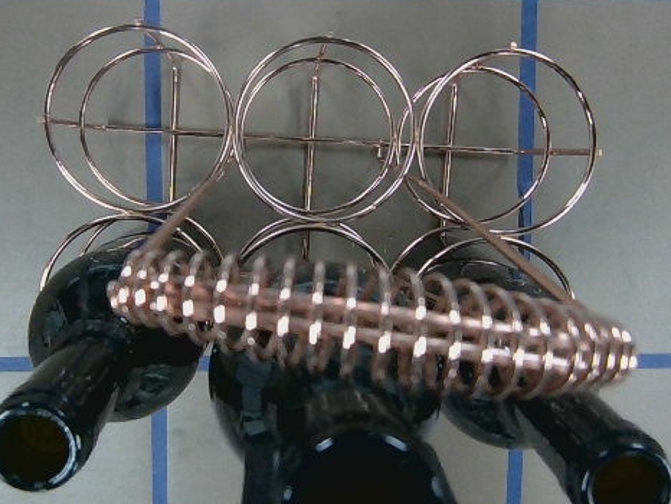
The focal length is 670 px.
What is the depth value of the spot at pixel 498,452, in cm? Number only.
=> 45.7
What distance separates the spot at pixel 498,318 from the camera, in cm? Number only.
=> 12.0
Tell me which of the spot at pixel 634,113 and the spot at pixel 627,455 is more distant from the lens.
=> spot at pixel 634,113
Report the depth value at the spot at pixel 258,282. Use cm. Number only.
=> 11.8
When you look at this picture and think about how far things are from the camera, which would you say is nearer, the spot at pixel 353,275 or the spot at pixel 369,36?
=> spot at pixel 353,275
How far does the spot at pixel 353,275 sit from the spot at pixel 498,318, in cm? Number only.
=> 2.8
